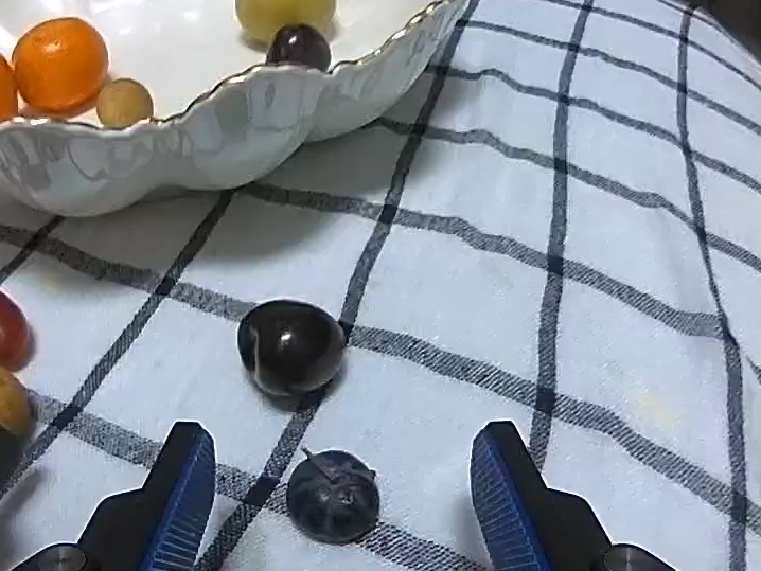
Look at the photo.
**Question:** Held up as a printed transparency and seen from its reverse side, which side of the red cherry tomato at (0, 332) would the dark purple round fruit at (288, 341) be on, right or left?
**Answer:** left

**Question:** For someone facing the lens head-on, which arm, left or right, would have to reach across their body to touch the red cherry tomato at (0, 332)?
**Answer:** left

**Question:** Assuming grippers parked at each side edge of the image and the closer one picks things up, will the right gripper pick up the checked cloth at (588, 235)?
**Answer:** yes

